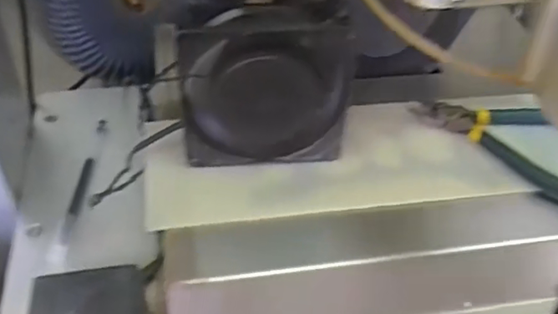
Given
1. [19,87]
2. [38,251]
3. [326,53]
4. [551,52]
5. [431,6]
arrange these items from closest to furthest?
1. [551,52]
2. [431,6]
3. [326,53]
4. [38,251]
5. [19,87]

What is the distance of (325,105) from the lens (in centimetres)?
33.2

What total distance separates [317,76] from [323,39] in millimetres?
22

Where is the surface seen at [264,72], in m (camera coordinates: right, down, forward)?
(-0.008, -0.045, 0.311)

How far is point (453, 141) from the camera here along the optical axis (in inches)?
14.48

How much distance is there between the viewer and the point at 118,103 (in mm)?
519

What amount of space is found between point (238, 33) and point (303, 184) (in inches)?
3.74

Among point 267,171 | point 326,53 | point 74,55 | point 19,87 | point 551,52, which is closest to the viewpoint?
point 551,52

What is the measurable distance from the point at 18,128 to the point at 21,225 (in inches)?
3.63

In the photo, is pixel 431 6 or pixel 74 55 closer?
pixel 431 6

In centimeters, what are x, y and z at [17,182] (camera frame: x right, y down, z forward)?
(-19.9, 1.9, 44.8)

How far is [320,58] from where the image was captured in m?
0.313

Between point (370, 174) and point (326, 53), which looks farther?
point (370, 174)

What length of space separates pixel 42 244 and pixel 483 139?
11.99 inches

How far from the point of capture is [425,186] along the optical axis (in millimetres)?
347

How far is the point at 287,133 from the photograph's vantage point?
1.104ft

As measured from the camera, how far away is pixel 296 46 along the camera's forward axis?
1.010ft

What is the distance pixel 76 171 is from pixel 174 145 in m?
0.155

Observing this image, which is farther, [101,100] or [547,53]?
[101,100]

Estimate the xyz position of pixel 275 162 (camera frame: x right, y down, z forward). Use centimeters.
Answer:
(-0.2, 0.3, 34.9)

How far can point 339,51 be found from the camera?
312 millimetres

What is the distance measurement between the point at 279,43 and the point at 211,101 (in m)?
0.047

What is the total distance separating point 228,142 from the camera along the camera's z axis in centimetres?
33.0
